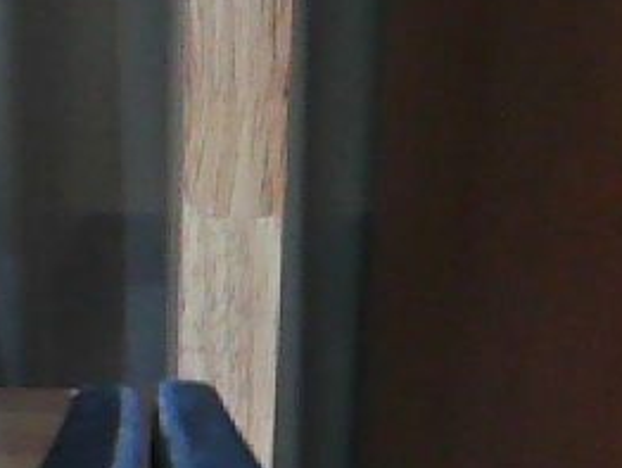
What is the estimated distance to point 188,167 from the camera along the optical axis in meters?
0.239

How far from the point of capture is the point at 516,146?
475 mm

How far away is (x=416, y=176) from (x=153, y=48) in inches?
5.92

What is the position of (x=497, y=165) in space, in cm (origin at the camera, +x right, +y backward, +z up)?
(7.5, -49.6, 2.9)

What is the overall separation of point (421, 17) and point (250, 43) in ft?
1.190

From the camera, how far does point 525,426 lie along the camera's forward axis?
466 millimetres

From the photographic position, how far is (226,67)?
0.238m

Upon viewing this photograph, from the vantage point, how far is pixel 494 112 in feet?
1.628

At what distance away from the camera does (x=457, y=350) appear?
553 millimetres

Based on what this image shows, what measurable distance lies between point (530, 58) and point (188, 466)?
386 mm

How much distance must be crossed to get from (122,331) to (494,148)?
0.812ft

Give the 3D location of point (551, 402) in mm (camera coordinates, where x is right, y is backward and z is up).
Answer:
(84, -441, -60)

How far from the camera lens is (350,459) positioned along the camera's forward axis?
0.697 meters

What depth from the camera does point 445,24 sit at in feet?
1.838

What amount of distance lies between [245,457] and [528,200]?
37.8 centimetres

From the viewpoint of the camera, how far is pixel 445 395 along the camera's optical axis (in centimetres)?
57.4

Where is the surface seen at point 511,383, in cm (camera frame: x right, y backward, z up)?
(7.7, -47.9, -5.8)
